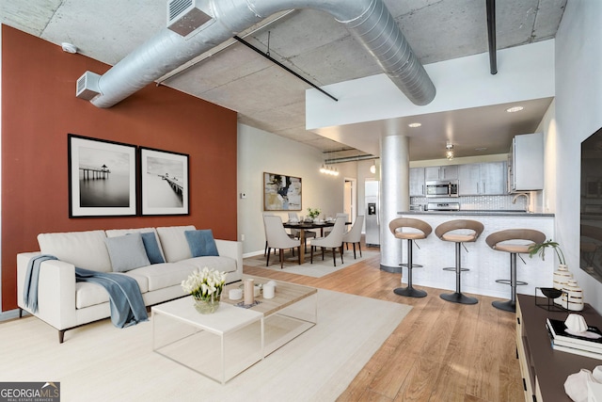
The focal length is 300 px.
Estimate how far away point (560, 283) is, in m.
2.178
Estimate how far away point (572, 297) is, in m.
2.008
